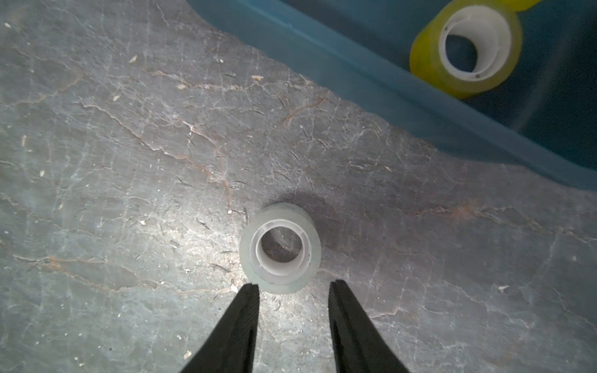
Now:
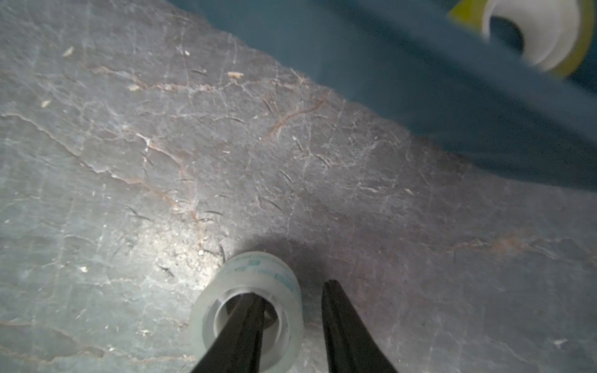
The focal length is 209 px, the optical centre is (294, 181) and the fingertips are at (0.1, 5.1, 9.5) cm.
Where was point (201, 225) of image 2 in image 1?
[230, 191]
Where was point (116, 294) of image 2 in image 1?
[166, 242]
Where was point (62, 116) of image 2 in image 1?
[128, 107]
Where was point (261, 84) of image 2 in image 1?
[276, 85]
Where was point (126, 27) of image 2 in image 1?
[176, 41]
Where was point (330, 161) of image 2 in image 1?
[328, 144]
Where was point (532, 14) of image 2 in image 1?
[480, 34]
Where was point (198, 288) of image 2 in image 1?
[227, 238]
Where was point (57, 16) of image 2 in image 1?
[125, 31]
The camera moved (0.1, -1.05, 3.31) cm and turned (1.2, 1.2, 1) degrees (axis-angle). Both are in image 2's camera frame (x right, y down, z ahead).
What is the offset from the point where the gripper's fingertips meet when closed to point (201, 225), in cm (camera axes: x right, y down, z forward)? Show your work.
Match in image 1: (230, 191)
Lens distortion: small
Corrected for the turn = (230, 191) rotated by (-1.2, -1.2, -1) degrees = (225, 197)
Parallax in y = 197 - 225 = -28 px
Pixels from centre = 197 - 181 = 16 px
Depth = (focal length * move down - pixels from centre * move ahead) / parallax = (209 * (-1.05) - 16 * 3.31) / (-28) = (-219.45 - 52.96) / (-28) = -272.41 / (-28) = 9.7 cm
Right of the camera = (x - centre x) * depth / focal length = (201 - 294) * 9.7 / 209 = -4.3 cm
Down from the camera = (y - centre y) * depth / focal length = (225 - 181) * 9.7 / 209 = 2.0 cm
Offset = (right, down, depth) - fingertips = (-4.3, 2.0, 9.7) - (0.1, 5.1, 9.5) = (-4.4, -3.1, 0.2) cm
Between the fingers? no
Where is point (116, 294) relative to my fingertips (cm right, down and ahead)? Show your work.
Match in image 1: (166, 242)
Lens distortion: small
Corrected for the turn = (166, 242) rotated by (-1.2, -1.2, -1) degrees = (160, 250)
Parallax in x = 160 - 116 = 44 px
Pixels from centre = 160 - 294 = -134 px
Depth = (focal length * move right - pixels from centre * move ahead) / parallax = (209 * 0.1 - (-134) * 3.31) / 44 = (20.9 - (-443.54)) / 44 = 464.44 / 44 = 10.6 cm
Right of the camera ≈ -9.0 cm
Down from the camera ≈ 5.4 cm
Offset = (right, down, depth) - fingertips = (-9.0, 5.4, 10.6) - (0.1, 5.1, 9.5) = (-9.1, 0.3, 1.1) cm
Between the fingers? no
